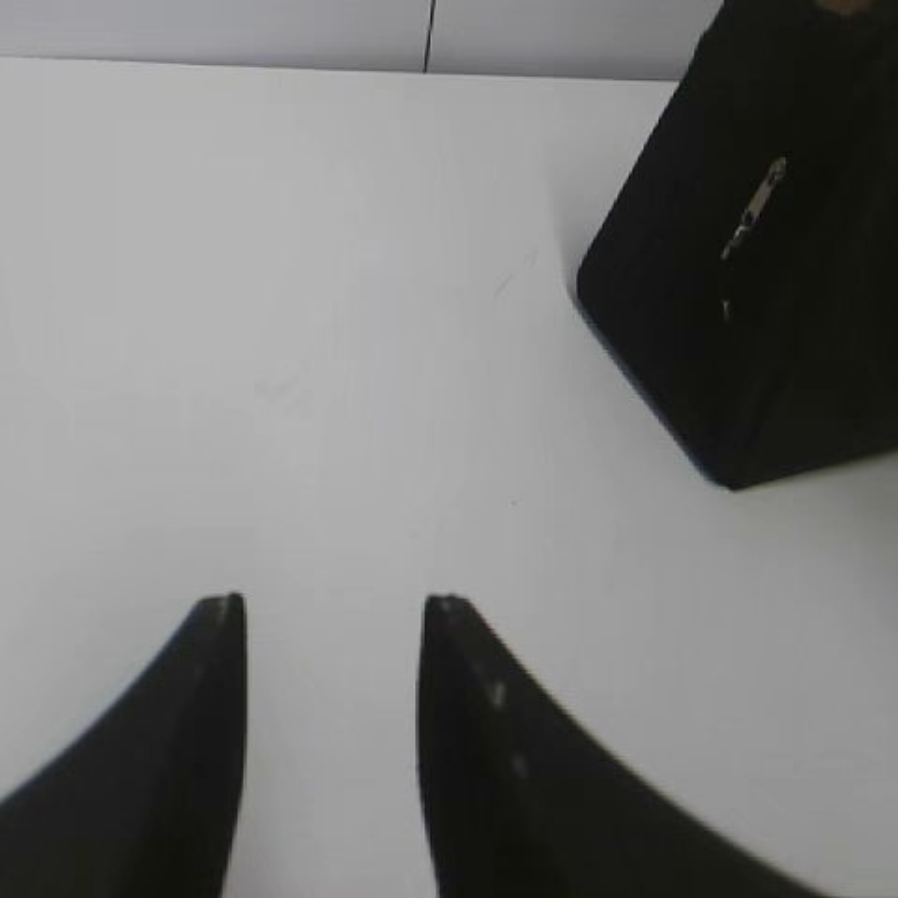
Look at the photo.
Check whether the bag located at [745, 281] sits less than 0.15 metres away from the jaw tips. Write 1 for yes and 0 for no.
0
